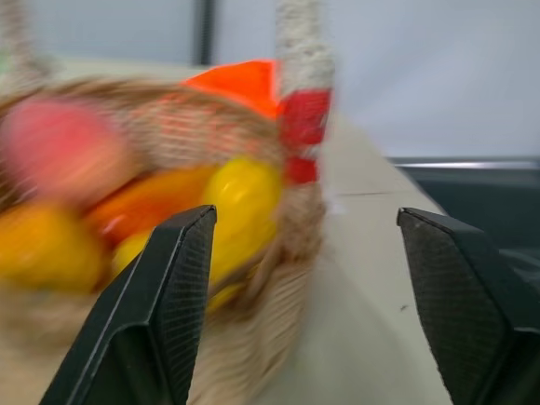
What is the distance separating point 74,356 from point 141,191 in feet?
0.59

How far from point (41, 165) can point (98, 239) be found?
0.06 m

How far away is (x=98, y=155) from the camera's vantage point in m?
0.22

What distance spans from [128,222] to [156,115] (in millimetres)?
91

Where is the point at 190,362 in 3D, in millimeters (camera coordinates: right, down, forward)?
(-16, 33, 74)

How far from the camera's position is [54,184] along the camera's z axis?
0.20 metres

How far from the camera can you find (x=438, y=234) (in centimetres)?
8.0

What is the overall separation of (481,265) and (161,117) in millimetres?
244

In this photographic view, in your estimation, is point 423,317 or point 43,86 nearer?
point 423,317

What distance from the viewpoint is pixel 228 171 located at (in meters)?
0.21

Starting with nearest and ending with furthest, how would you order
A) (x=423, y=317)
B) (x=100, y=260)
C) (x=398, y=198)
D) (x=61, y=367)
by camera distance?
1. (x=61, y=367)
2. (x=423, y=317)
3. (x=100, y=260)
4. (x=398, y=198)

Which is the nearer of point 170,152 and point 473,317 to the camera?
point 473,317

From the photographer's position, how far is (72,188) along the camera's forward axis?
207 millimetres

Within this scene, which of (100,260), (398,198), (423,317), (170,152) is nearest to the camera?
(423,317)

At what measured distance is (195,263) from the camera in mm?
80

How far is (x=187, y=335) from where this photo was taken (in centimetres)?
7.3

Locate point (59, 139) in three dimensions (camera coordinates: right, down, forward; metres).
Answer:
(-0.123, -0.037, 0.213)

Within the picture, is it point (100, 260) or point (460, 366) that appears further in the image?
point (100, 260)

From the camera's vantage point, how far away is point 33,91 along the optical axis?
234 mm

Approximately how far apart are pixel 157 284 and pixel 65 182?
0.571 ft

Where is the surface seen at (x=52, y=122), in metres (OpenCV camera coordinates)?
(-0.127, -0.047, 0.214)

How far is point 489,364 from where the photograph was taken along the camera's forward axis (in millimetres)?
61

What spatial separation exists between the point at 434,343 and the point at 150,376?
5.9 centimetres
